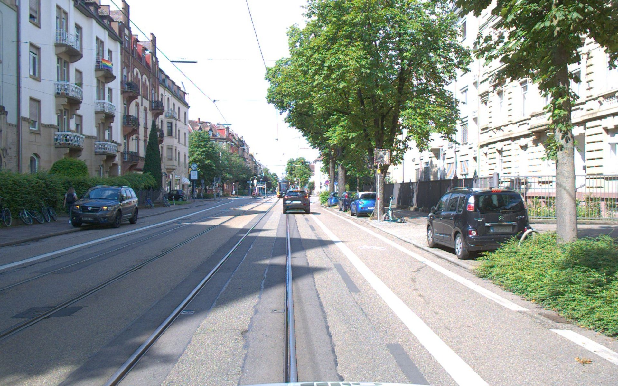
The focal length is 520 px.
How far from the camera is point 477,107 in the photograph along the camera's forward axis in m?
40.6

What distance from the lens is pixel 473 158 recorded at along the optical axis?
41.8 metres

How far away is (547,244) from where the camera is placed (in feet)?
31.8

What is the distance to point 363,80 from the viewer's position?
23267mm

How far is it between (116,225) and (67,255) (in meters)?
9.02

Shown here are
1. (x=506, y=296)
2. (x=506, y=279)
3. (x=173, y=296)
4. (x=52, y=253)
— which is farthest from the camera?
(x=52, y=253)

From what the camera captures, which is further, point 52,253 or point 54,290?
point 52,253

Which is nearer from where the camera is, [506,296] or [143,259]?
[506,296]

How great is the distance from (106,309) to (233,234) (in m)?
11.0

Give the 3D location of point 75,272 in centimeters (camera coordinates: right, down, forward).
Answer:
(-451, 149, 981)

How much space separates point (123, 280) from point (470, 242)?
752 centimetres

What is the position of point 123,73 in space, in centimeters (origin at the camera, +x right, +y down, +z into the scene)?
(-1990, -1155, 5429)

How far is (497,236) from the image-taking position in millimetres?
11839

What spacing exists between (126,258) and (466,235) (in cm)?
790

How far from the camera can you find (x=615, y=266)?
7253 millimetres

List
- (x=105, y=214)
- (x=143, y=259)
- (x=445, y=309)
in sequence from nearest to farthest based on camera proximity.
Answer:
(x=445, y=309)
(x=143, y=259)
(x=105, y=214)

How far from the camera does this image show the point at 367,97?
1121 inches

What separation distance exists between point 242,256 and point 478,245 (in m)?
5.45

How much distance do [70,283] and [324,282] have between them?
169 inches

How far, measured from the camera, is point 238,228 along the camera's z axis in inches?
829

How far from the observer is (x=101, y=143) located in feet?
149

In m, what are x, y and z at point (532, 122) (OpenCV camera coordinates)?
(12.98, -3.84, 30.86)

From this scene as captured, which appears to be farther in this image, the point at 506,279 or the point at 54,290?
the point at 506,279
